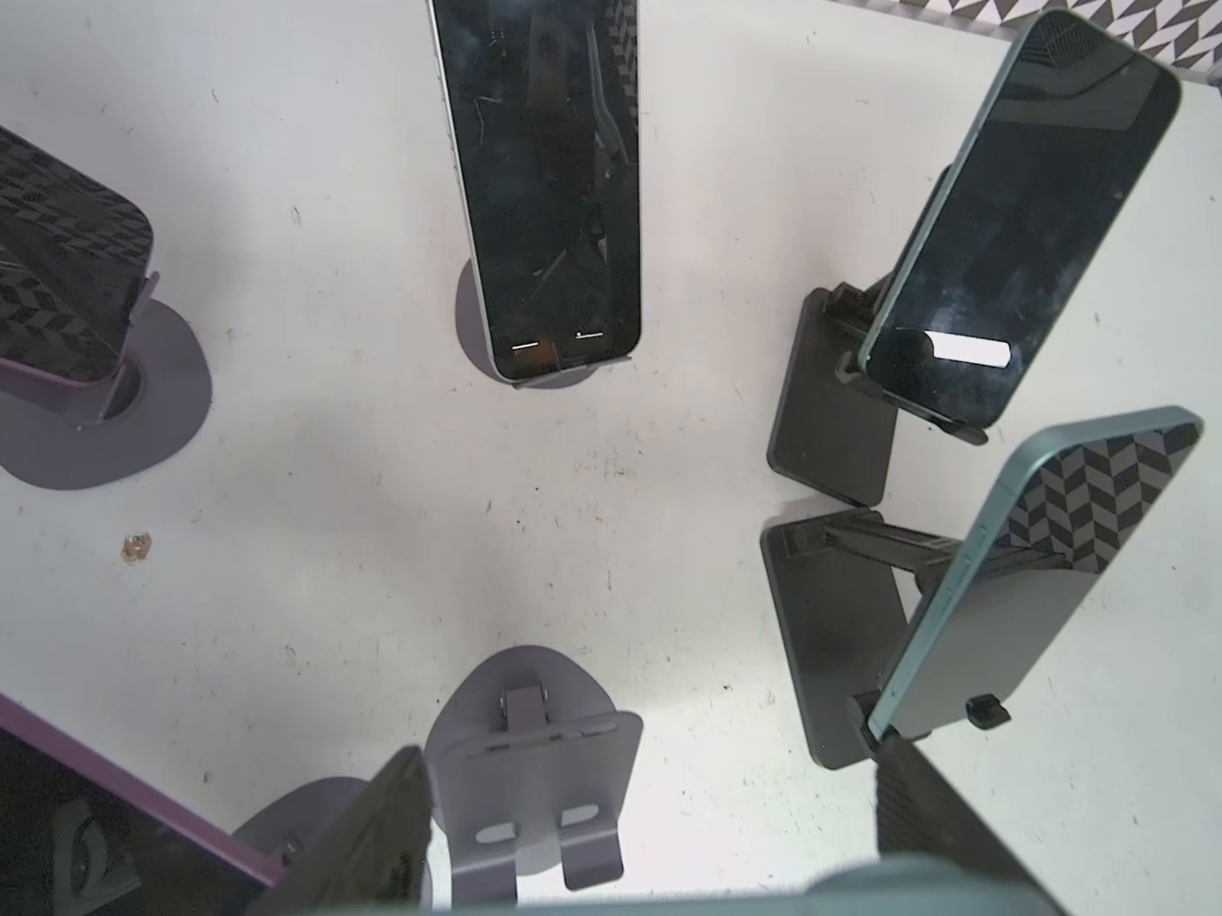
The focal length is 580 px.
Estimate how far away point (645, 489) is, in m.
0.311
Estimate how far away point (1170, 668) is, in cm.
36.1
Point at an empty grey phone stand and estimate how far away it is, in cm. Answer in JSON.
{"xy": [528, 784], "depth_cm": 17.7}
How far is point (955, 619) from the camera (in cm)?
20.4
